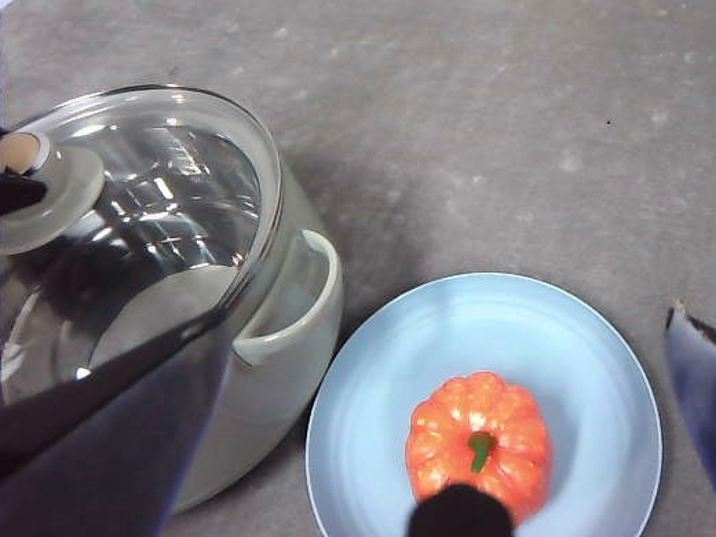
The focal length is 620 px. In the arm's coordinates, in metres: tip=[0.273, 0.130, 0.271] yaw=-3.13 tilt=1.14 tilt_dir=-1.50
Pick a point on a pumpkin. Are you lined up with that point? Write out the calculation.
Pumpkin: at (479, 444)
Spot straight below the gripper: below the picture
Offset right in the picture ≈ -0.005 m
Offset up in the picture ≈ 0.052 m
Picture right, in the arm's axes = (cos(yaw), sin(yaw)) = (cos(-3.13), sin(-3.13)) = (-1.000, -0.012)
Picture up, in the arm's axes = (-sin(yaw), cos(yaw)) = (0.012, -1.000)
Move = offset right × picture right + offset up × picture up = -0.005 × (-1.000, -0.012) + 0.052 × (0.012, -1.000) = (0.006, -0.052) m
Target = tip + move = (0.273, 0.130) + (0.006, -0.052) = (0.279, 0.078) m
Distance to move = √(0.006² + (-0.052)²) = 0.052 m
Lined up (within 0.02 m)? 0.052 ≥ 0.02, so no
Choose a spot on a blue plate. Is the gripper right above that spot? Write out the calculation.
Blue plate: at (550, 346)
Spot straight below the gripper: below the picture
Offset right in the picture ≈ 0.039 m
Offset up in the picture ≈ 0.135 m
Picture right, in the arm's axes = (cos(yaw), sin(yaw)) = (cos(-3.13), sin(-3.13)) = (-1.000, -0.012)
Picture up, in the arm's axes = (-sin(yaw), cos(yaw)) = (0.012, -1.000)
Move = offset right × picture right + offset up × picture up = 0.039 × (-1.000, -0.012) + 0.135 × (0.012, -1.000) = (-0.037, -0.135) m
Target = tip + move = (0.273, 0.130) + (-0.037, -0.135) = (0.236, -0.005) m
Distance to move = √((-0.037)² + (-0.135)²) = 0.140 m
Lined up (within 0.02 m)? 0.140 ≥ 0.02, so no
